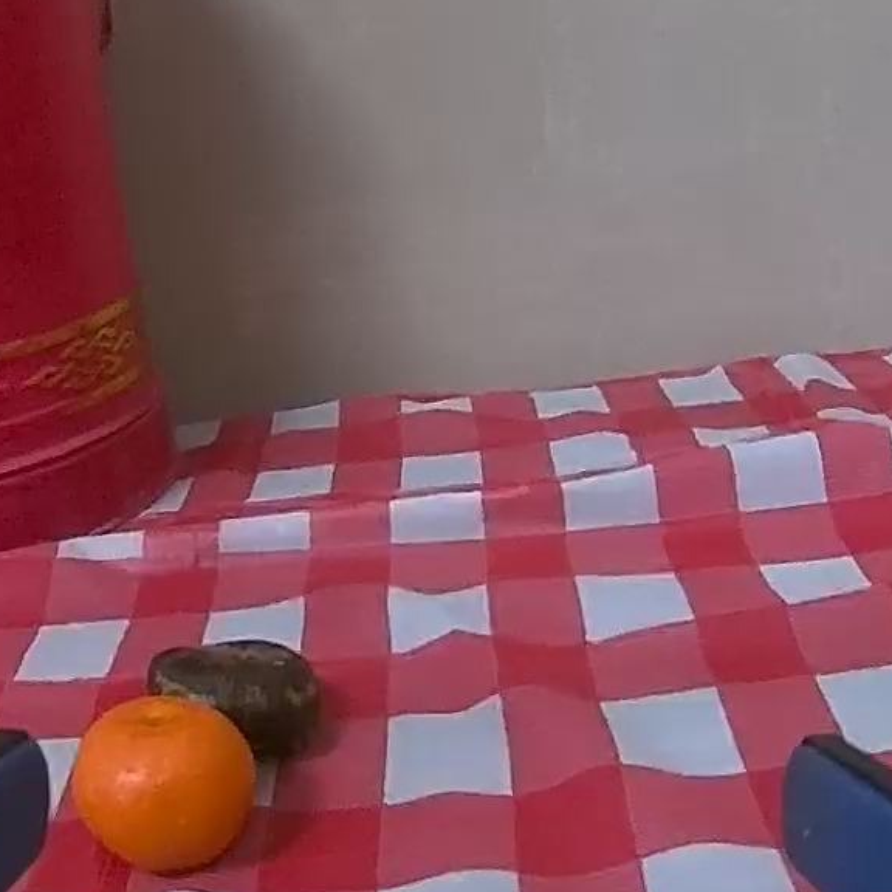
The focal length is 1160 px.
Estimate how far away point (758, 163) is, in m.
0.49
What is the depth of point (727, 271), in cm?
51.2
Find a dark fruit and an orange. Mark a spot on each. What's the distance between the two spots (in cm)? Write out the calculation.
Dark fruit: pixel (256, 682), depth ~ 27.0 cm
Orange: pixel (160, 773), depth ~ 22.8 cm
Difference across the image ~ 1.9 cm
Depth difference = 27.0 - 22.8 = 4.2 cm
Distance = sqrt(difference across the image**2 + depth difference**2) = sqrt(1.9**2 + 4.2**2) = 4.6 cm
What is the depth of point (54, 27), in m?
0.37
